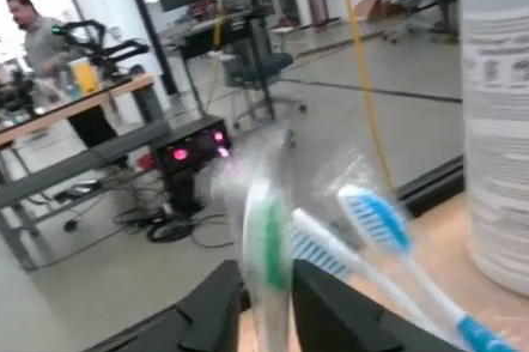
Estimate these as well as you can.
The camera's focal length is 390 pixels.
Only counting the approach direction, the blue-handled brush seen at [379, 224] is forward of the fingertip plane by 3 cm.
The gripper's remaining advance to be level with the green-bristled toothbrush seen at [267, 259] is 1 cm.
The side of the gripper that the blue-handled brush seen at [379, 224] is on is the right.
